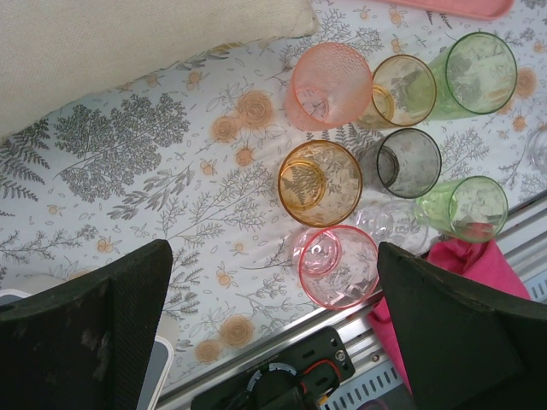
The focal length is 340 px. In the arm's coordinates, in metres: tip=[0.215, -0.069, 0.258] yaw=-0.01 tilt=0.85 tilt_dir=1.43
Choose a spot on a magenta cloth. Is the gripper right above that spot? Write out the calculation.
Magenta cloth: pixel (481, 262)
Where the gripper would land: (244, 216)
Offset right in the image: about 0.276 m
Offset up in the image: about -0.054 m
Image right, in the arm's axes = (cos(yaw), sin(yaw)) = (cos(-0.01), sin(-0.01)) = (1.000, -0.010)
Image up, in the arm's axes = (-sin(yaw), cos(yaw)) = (0.010, 1.000)
Move = offset right * image right + offset up * image up = 0.276 * (1.000, -0.010) + (-0.054) * (0.010, 1.000) = (0.275, -0.057) m
New position = tip + move = (0.215, -0.069) + (0.275, -0.057) = (0.490, -0.126) m
Distance to move = sqrt(0.275^2 + (-0.057)^2) = 0.281 m
Lined up (within 0.02 m)? 0.281 >= 0.02, so no
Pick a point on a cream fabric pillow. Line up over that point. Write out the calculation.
Cream fabric pillow: pixel (67, 50)
Where the gripper would land: (244, 216)
Offset right in the image: about -0.144 m
Offset up in the image: about 0.137 m
Image right, in the arm's axes = (cos(yaw), sin(yaw)) = (cos(-0.01), sin(-0.01)) = (1.000, -0.010)
Image up, in the arm's axes = (-sin(yaw), cos(yaw)) = (0.010, 1.000)
Move = offset right * image right + offset up * image up = -0.144 * (1.000, -0.010) + 0.137 * (0.010, 1.000) = (-0.143, 0.138) m
New position = tip + move = (0.215, -0.069) + (-0.143, 0.138) = (0.072, 0.069) m
Distance to move = sqrt((-0.143)^2 + 0.138^2) = 0.199 m
Lined up already (within 0.02 m)? 0.199 >= 0.02, so no
